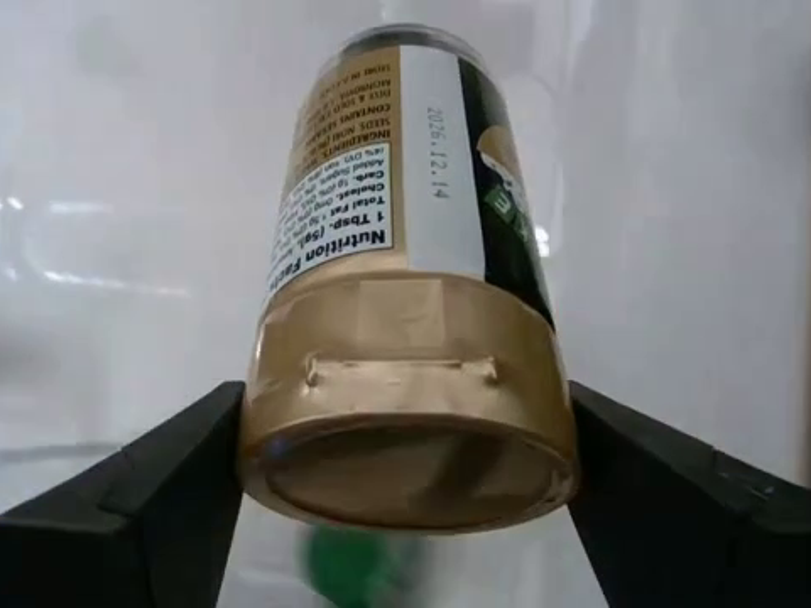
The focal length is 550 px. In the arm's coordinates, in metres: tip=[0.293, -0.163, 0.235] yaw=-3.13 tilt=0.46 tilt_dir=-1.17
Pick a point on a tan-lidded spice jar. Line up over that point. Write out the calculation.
Tan-lidded spice jar: pixel (401, 254)
Going straight down, the gripper lands at: (401, 405)
Offset right in the image ≈ 0.003 m
Offset up in the image ≈ 0.026 m
Image right, in the arm's axes = (cos(yaw), sin(yaw)) = (cos(-3.13), sin(-3.13)) = (-1.000, -0.012)
Image up, in the arm's axes = (-sin(yaw), cos(yaw)) = (0.012, -1.000)
Move = offset right × image right + offset up × image up = 0.003 × (-1.000, -0.012) + 0.026 × (0.012, -1.000) = (-0.003, -0.026) m
Goal = tip + move = (0.293, -0.163) + (-0.003, -0.026) = (0.290, -0.189) m
Distance to move = √((-0.003)² + (-0.026)²) = 0.026 m
Lined up to begin with (within 0.02 m)? 0.026 ≥ 0.02, so no
